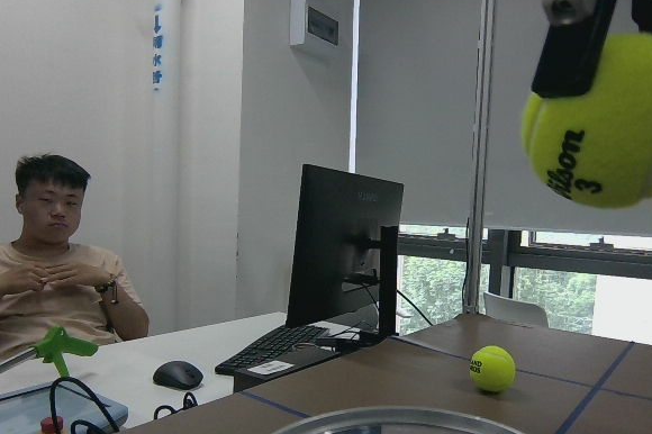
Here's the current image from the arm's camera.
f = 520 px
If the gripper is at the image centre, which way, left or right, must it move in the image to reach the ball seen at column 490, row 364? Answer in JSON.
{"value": "right"}
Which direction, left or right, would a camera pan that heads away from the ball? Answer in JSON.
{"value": "left"}
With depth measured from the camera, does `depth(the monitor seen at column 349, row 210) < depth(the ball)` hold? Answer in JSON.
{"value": "no"}
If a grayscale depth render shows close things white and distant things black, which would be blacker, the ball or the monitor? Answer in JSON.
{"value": "the monitor"}
